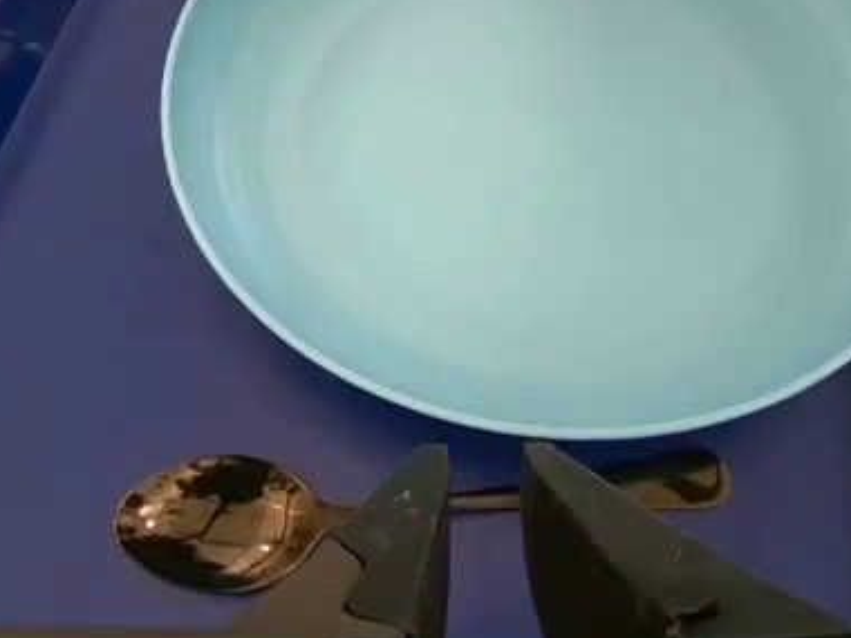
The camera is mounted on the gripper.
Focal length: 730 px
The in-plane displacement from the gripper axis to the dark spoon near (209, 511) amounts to 0.07 metres to the left and 0.05 metres down.
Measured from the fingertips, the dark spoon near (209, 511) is 0.11 metres away.
